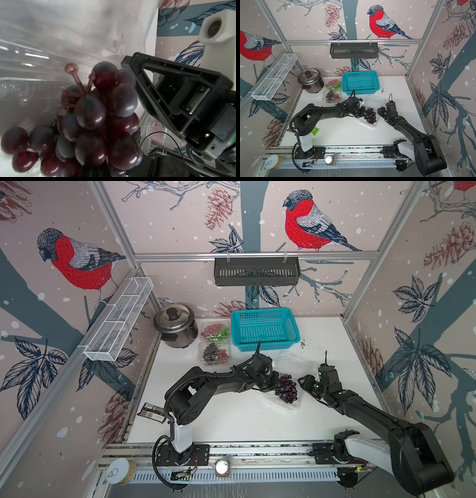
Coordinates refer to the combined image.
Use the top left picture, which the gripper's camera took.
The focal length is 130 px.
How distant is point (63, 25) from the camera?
0.394ft

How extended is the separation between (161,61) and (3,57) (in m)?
0.140

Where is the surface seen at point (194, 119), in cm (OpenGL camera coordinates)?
(6.8, -2.6, -14.0)

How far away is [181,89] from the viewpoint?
0.149m

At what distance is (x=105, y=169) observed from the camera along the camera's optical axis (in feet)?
0.245

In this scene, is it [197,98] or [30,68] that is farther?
[197,98]

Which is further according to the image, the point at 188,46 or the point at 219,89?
the point at 188,46

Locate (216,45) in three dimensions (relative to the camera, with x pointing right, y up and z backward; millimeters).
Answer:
(114, 48, -179)

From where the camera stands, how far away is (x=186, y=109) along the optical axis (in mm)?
140

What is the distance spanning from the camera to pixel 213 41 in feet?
0.574

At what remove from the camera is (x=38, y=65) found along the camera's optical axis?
105 mm

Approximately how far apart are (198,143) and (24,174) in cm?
16.4

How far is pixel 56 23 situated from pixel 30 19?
0.026m

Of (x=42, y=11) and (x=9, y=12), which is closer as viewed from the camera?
(x=9, y=12)

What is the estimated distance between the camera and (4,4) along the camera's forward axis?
7.4cm

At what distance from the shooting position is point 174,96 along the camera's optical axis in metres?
0.160
